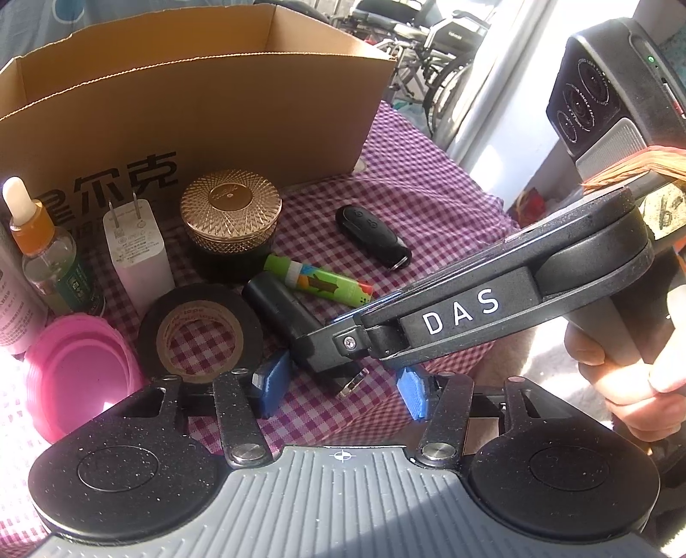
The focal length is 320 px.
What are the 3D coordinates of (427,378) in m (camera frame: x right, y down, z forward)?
(0.028, 0.032, 0.102)

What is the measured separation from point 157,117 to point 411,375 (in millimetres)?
164

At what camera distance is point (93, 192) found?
13.2cm

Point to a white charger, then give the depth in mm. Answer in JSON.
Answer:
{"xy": [135, 249], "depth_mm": 120}

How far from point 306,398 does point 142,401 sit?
0.283 ft

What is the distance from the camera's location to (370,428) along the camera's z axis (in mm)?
172

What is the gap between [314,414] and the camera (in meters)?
0.145

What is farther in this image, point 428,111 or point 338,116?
point 428,111

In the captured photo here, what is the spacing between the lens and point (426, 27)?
1148mm

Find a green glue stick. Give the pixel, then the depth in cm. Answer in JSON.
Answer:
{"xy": [320, 281], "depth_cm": 17.5}

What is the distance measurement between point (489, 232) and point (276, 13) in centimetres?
31.4

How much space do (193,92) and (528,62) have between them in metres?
1.067

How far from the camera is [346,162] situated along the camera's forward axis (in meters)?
0.239

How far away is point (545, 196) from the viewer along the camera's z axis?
103.6 centimetres

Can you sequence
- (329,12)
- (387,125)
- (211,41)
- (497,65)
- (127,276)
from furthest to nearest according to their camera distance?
(329,12) > (497,65) > (387,125) > (211,41) > (127,276)

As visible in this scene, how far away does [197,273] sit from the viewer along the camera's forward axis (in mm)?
170

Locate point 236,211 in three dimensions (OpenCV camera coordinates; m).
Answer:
(-0.053, -0.035, 0.149)

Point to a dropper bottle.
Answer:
(43, 253)

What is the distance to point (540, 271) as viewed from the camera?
61 mm

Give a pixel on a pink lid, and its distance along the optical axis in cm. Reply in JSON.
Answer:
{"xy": [79, 374], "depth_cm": 11.4}

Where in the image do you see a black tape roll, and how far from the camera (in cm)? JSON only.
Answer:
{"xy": [200, 331], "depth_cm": 15.2}

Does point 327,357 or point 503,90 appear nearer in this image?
point 327,357

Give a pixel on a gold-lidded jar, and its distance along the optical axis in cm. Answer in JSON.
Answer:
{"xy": [232, 215], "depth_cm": 14.7}
